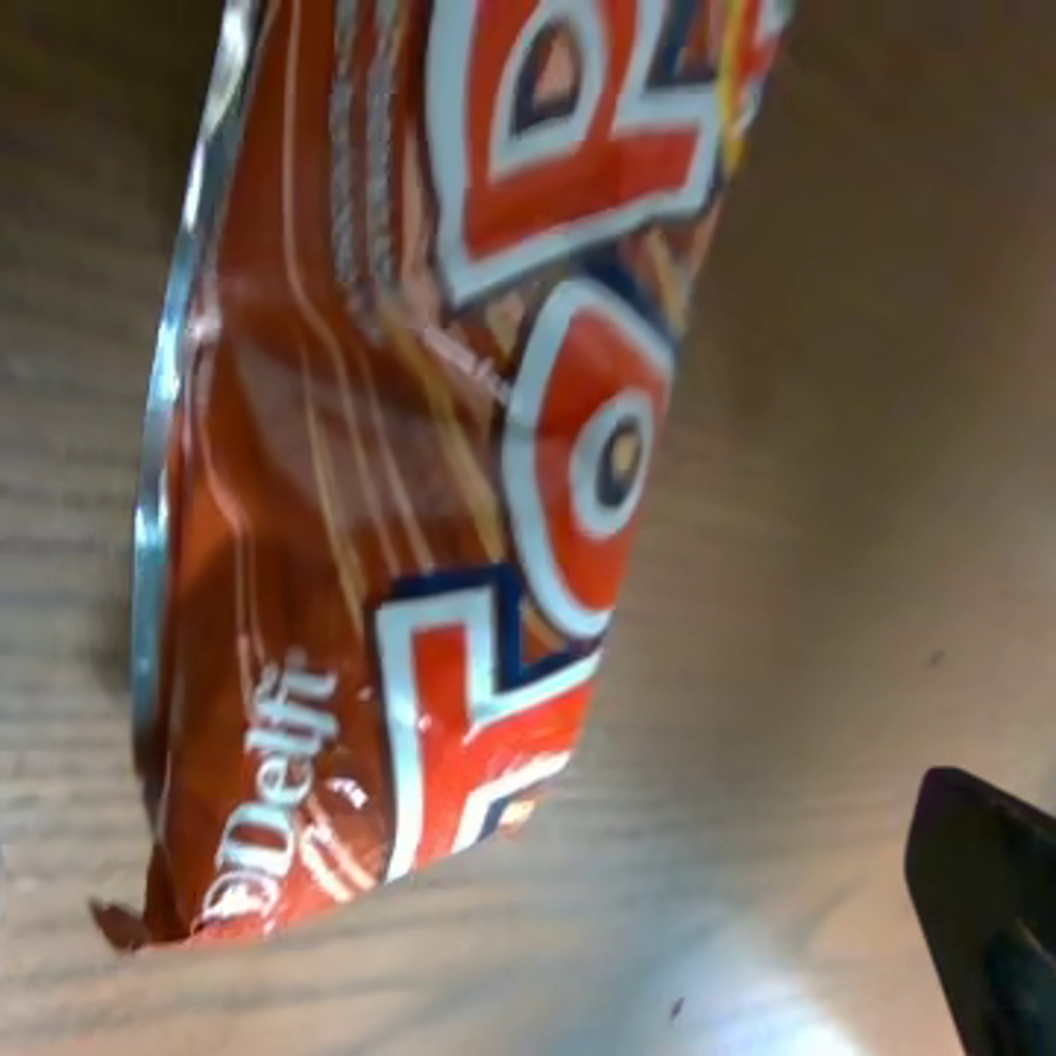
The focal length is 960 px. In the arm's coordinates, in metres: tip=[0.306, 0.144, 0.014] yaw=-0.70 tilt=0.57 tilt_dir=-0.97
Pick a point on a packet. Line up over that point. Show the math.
Packet: pixel (464, 156)
Where the gripper would land: (299, 708)
Error right in the image ≈ 0.008 m
Error up in the image ≈ 0.066 m
Image right, in the arm's axes = (cos(yaw), sin(yaw)) = (cos(-0.70), sin(-0.70)) = (0.765, -0.644)
Image up, in the arm's axes = (-sin(yaw), cos(yaw)) = (0.644, 0.765)
Move = error right × image right + error up × image up = 0.008 × (0.765, -0.644) + 0.066 × (0.644, 0.765) = (0.049, 0.045) m
Goal = tip + move = (0.306, 0.144) + (0.049, 0.045) = (0.355, 0.189) m
Length of the move = √(0.049² + 0.045²) = 0.067 m
Lined up to begin with (within 0.02 m)? 0.067 ≥ 0.02, so no
